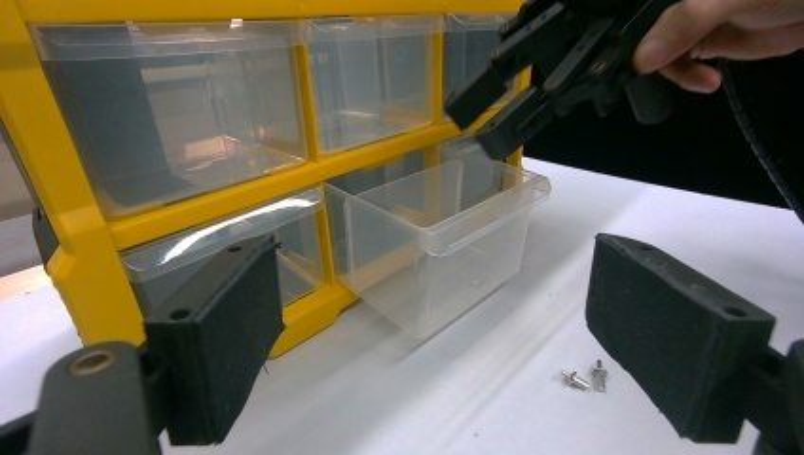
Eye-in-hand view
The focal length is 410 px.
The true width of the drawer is 136 millimetres.
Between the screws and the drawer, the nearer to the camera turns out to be the drawer.
